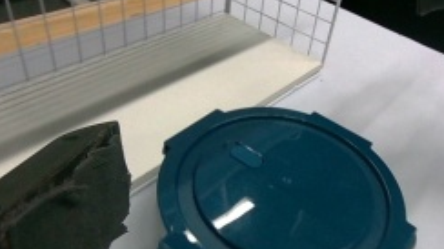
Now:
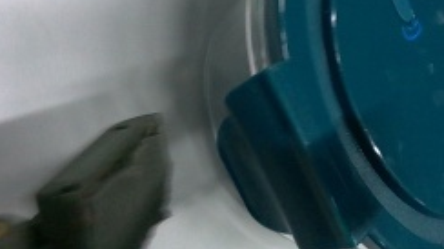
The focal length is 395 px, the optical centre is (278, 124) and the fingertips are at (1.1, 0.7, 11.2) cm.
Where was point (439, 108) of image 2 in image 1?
[301, 198]
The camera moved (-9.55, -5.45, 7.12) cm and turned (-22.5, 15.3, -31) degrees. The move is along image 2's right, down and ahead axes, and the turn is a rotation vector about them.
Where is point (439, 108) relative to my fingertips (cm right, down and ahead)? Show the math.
Same point in image 1: (301, 198)
Lens distortion: small
Without the rotation = (301, 198) rotated by (22.5, -15.3, 31) degrees = (198, 20)
Disparity in x = 198 - 439 = -241 px
Pixels from centre = 198 - 278 = -80 px
Depth = (focal length * move right - pixels from centre * move ahead) / disparity = (395 * (-9.55) - (-80) * 7.12) / (-241) = (-3772.25 - (-569.6)) / (-241) = -3202.65 / (-241) = 13.3 cm
Right of the camera = (x - centre x) * depth / focal length = (439 - 278) * 13.3 / 395 = 5.4 cm
Down from the camera = (y - centre y) * depth / focal length = (108 - 124) * 13.3 / 395 = -0.5 cm
From the fingertips = (right, down, depth) - fingertips = (5.4, -0.5, 13.3) - (1.1, 0.7, 11.2) = (4.3, -1.2, 2.1) cm
Between the fingers? no
